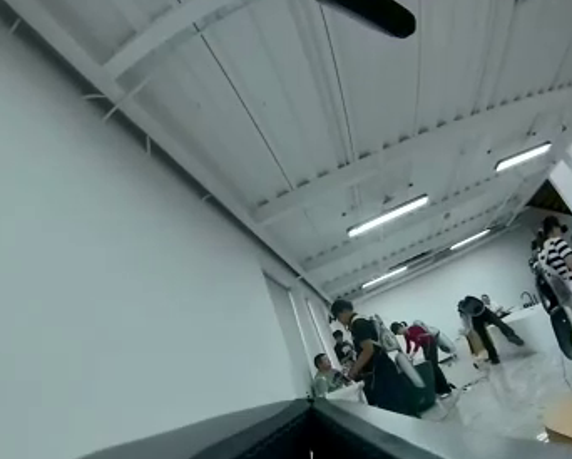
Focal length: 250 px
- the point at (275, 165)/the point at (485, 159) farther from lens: the point at (485, 159)
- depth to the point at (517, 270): 4.62m
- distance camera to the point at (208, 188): 2.15m
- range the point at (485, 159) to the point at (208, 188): 4.05m
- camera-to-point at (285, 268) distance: 3.99m
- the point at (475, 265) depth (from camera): 4.98m
